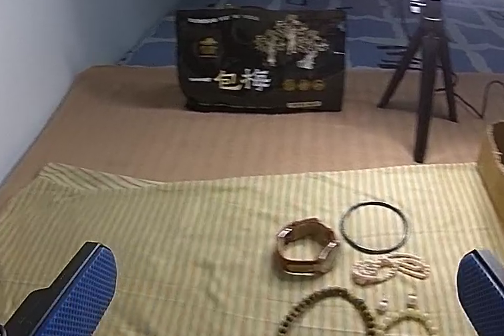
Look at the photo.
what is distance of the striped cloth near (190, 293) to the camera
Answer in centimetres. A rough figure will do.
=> about 34 cm
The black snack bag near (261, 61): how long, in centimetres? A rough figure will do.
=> about 23 cm
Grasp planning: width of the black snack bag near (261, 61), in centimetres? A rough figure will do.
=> about 15 cm
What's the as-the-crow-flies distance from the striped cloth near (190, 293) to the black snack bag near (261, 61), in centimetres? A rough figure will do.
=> about 33 cm
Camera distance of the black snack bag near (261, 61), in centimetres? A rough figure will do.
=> about 55 cm
